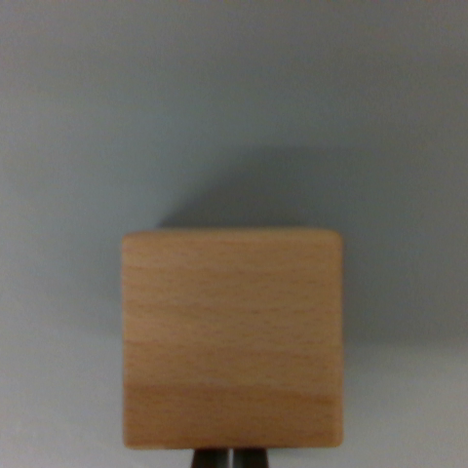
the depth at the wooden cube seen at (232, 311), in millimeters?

It's 117 mm away.

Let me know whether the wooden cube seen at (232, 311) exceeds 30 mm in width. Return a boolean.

True

